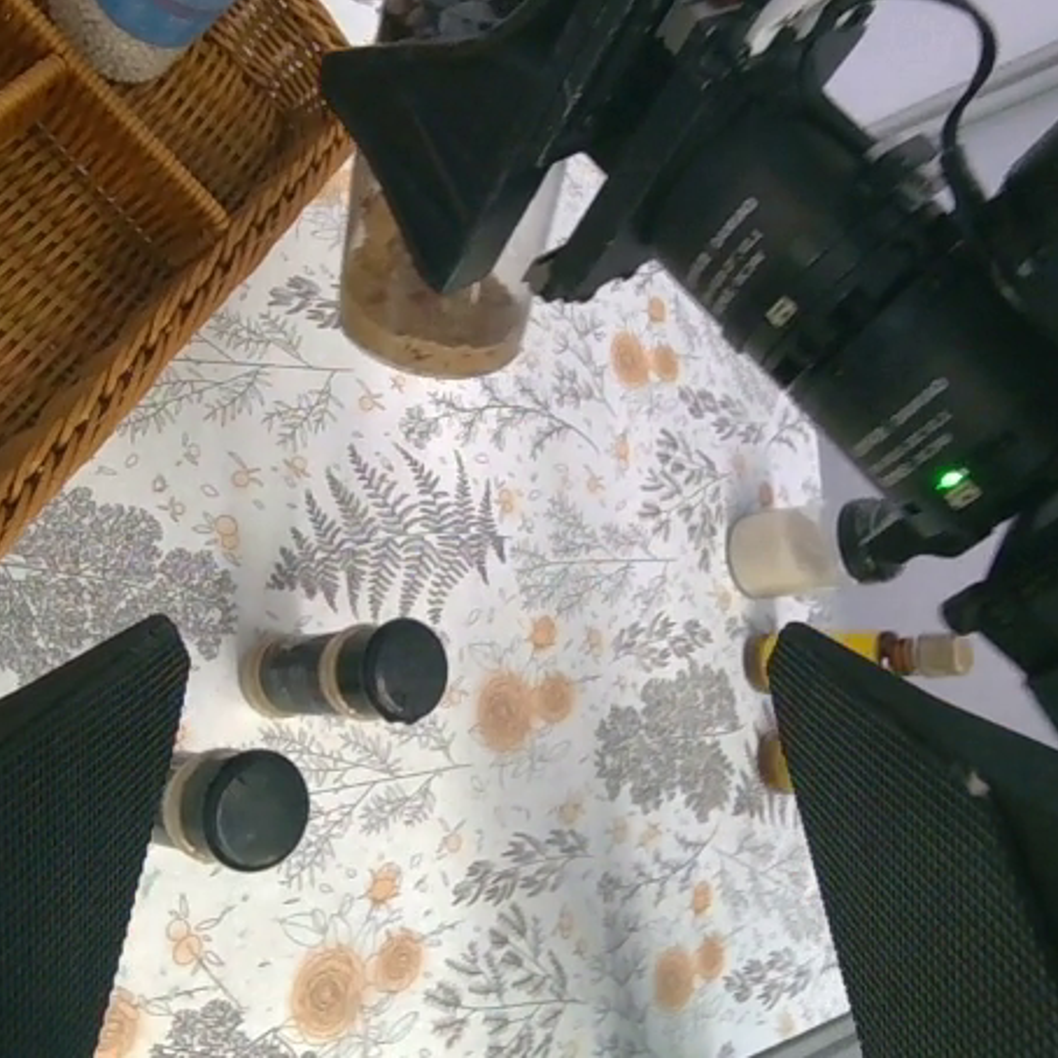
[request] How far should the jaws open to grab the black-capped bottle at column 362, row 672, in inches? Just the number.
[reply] 1.4
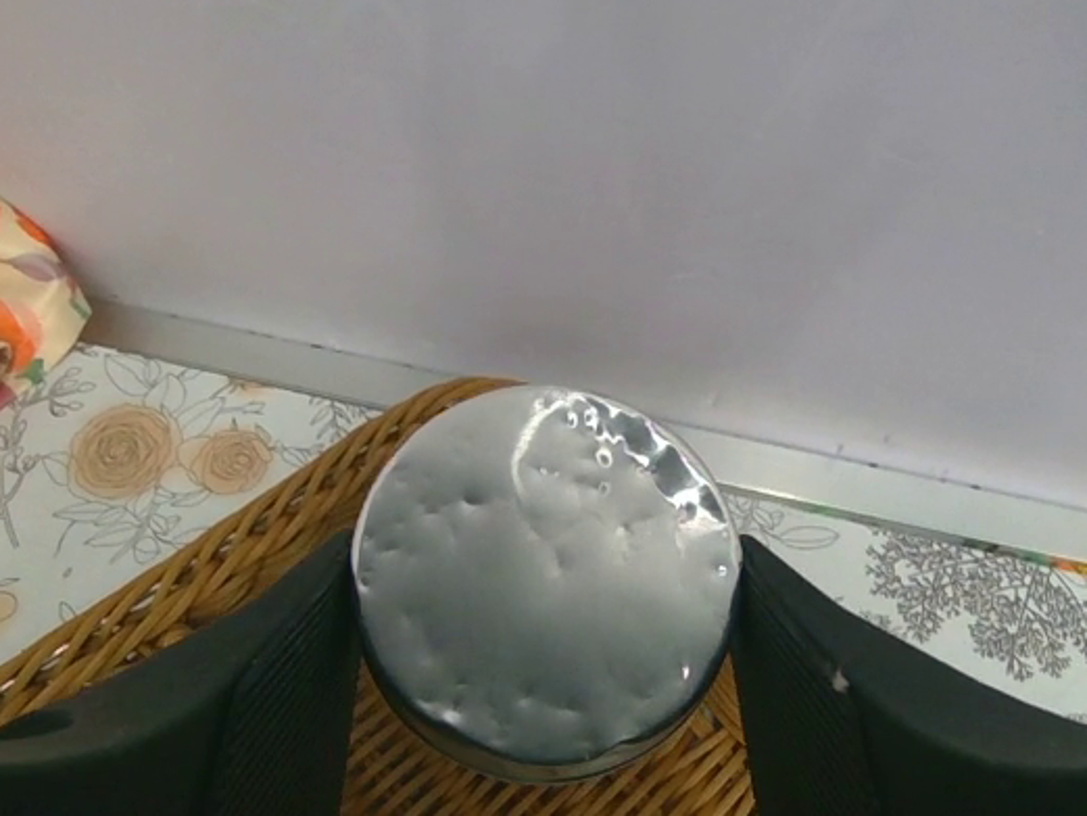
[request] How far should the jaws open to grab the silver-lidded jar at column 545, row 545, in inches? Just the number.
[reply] 2.1
